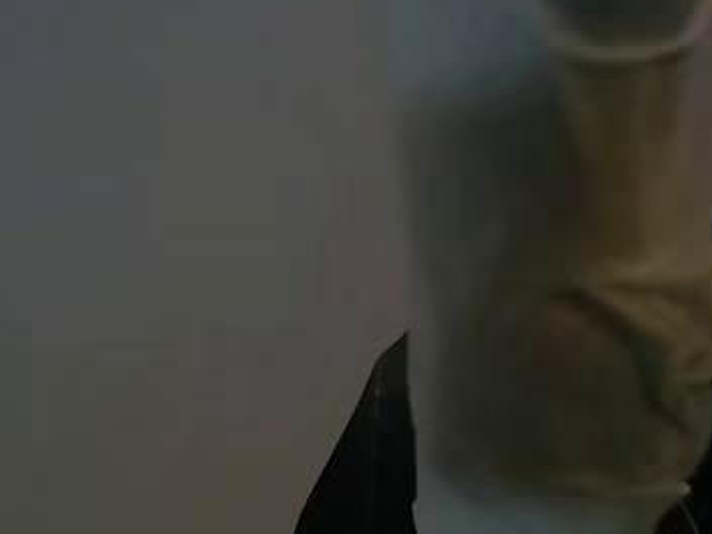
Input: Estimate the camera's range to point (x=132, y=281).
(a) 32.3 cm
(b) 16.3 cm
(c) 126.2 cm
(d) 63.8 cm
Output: (a) 32.3 cm
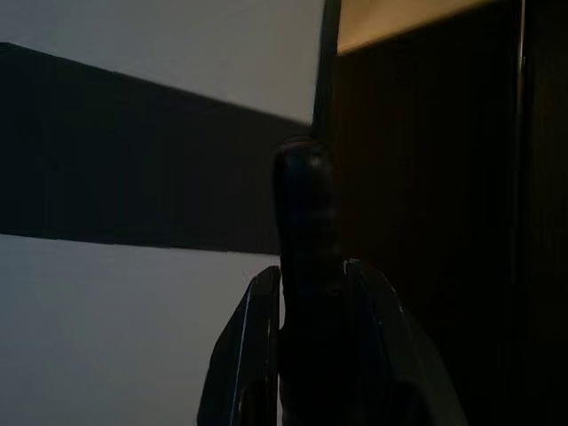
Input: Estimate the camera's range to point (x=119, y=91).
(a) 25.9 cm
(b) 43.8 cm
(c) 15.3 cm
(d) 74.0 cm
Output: (b) 43.8 cm
